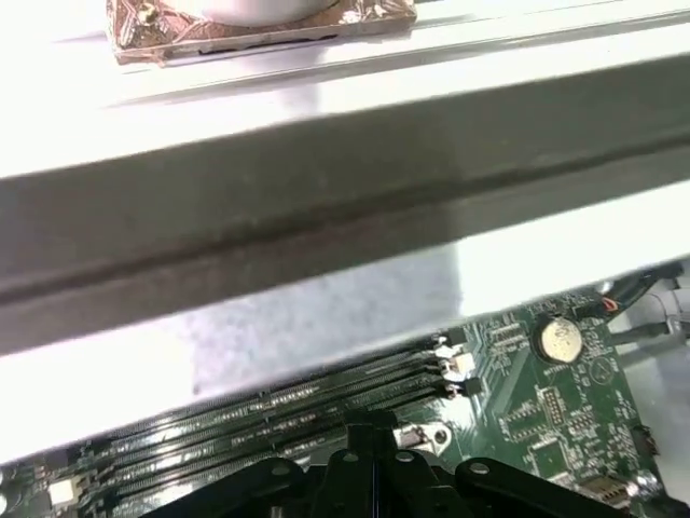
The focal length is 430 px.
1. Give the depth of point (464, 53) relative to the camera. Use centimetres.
23.9 cm
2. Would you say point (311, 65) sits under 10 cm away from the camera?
no
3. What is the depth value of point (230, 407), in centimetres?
17.2 cm
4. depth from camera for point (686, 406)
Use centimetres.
22.0 cm
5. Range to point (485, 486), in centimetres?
10.2 cm
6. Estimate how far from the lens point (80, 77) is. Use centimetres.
20.7 cm
